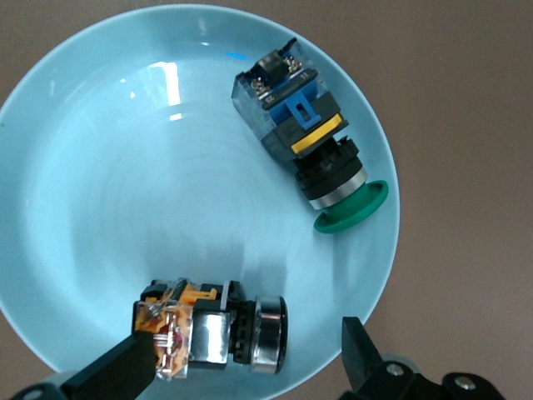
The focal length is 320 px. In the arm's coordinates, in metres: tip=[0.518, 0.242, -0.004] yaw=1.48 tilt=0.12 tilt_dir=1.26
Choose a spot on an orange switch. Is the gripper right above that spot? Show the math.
Orange switch: pixel (207, 328)
Spot straight below the gripper: (248, 325)
Offset right in the image ≈ -0.018 m
Offset up in the image ≈ 0.016 m
Image right, in the arm's axes = (cos(yaw), sin(yaw)) = (cos(1.48), sin(1.48)) = (0.091, 0.996)
Image up, in the arm's axes = (-sin(yaw), cos(yaw)) = (-0.996, 0.091)
Move = offset right * image right + offset up * image up = -0.018 * (0.091, 0.996) + 0.016 * (-0.996, 0.091) = (-0.018, -0.016) m
Target = tip + move = (0.518, 0.242) + (-0.018, -0.016) = (0.500, 0.226) m
Length of the move = sqrt((-0.018)^2 + (-0.016)^2) = 0.024 m
Lined up (within 0.02 m)? 0.024 >= 0.02, so no
